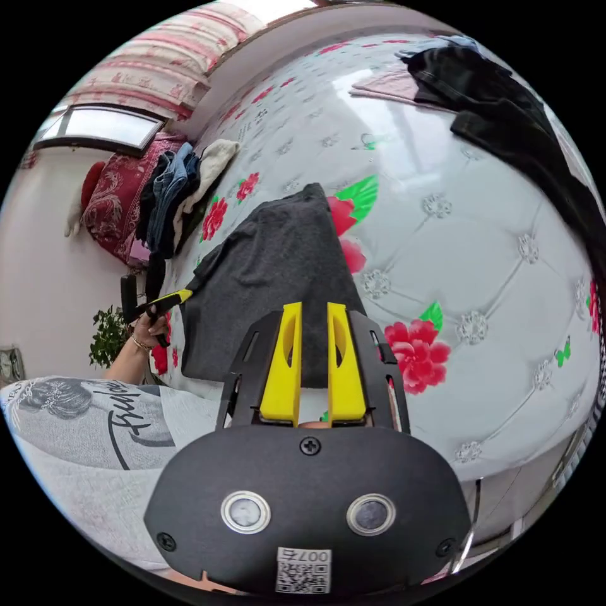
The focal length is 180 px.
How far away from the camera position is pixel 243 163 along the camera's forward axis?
1.278 ft

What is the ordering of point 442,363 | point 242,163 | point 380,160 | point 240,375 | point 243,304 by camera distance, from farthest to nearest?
point 242,163, point 243,304, point 380,160, point 442,363, point 240,375

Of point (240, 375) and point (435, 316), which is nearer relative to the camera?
point (240, 375)

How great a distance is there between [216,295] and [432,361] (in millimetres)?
407

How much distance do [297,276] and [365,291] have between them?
93mm

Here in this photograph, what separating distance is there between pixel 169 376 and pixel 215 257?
2.145 feet

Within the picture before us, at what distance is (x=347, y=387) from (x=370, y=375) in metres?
0.012

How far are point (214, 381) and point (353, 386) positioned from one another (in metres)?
0.401

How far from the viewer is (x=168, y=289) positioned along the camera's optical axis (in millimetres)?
674

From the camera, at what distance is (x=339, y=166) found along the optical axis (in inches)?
8.54

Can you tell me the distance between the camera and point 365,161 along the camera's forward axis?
0.634 ft

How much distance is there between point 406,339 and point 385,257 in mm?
91

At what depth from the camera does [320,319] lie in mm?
217

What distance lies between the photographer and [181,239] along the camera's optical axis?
0.574 metres

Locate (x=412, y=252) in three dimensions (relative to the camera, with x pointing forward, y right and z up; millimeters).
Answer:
(162, 115, 59)

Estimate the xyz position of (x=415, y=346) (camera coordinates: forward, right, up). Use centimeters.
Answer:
(15.6, 11.3, -3.8)

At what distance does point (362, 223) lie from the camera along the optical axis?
19.6 centimetres

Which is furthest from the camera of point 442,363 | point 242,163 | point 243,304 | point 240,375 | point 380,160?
point 242,163

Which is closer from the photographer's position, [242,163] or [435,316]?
[435,316]

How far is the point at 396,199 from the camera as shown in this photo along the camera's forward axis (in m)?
0.171

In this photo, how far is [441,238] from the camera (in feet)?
0.472

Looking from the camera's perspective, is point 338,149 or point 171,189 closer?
point 338,149

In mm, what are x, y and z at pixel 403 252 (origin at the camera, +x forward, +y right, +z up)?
(168, 107, 61)
